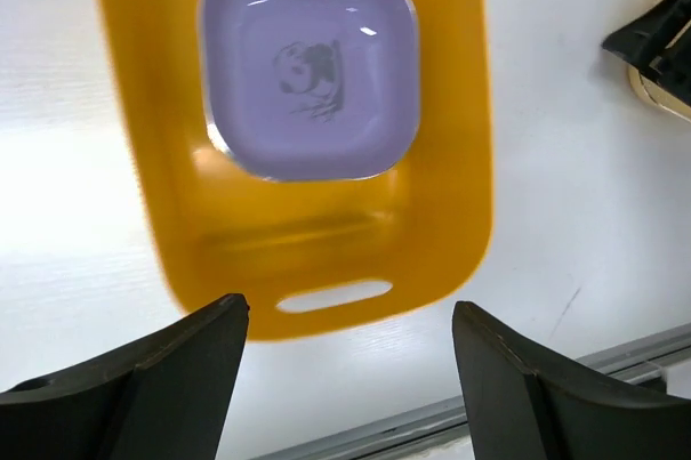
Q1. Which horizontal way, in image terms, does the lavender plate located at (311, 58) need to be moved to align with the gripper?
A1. Right

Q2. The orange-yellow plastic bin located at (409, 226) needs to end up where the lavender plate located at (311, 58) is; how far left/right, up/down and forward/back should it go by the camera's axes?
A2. 7.7 cm to the left / 11.8 cm up / 6.2 cm back

